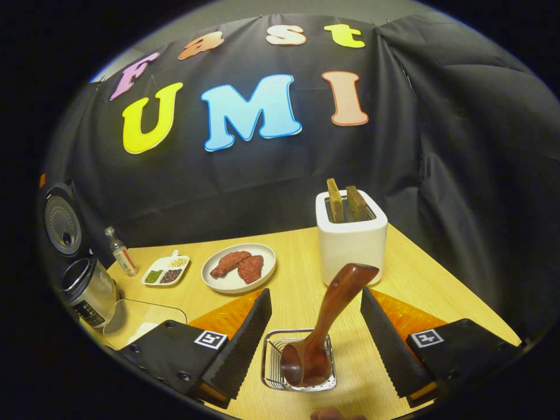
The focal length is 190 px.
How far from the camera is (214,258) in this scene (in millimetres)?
513

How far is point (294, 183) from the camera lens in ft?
2.246

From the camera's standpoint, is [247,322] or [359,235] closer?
[247,322]

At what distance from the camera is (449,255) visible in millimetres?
501

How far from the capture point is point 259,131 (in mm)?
619

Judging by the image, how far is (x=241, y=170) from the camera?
65.3 cm

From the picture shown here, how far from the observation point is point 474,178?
0.396m

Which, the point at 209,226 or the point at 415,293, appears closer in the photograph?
the point at 415,293

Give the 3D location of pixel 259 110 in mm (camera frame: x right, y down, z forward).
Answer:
(-93, -407, 596)

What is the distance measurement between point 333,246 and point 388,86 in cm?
85.3

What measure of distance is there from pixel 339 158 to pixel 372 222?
1.547 ft

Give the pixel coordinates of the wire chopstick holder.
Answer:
(274,363)

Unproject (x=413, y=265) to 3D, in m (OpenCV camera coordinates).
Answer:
(0.299, 0.147, 0.333)

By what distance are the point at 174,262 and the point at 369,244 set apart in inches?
23.42

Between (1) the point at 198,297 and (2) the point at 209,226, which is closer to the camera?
(1) the point at 198,297

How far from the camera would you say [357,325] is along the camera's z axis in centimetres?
23.4

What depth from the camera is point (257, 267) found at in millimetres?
440

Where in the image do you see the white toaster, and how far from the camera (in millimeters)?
(351,242), 281 millimeters

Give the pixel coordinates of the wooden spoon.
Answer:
(323, 327)

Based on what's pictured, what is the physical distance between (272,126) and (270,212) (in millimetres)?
357
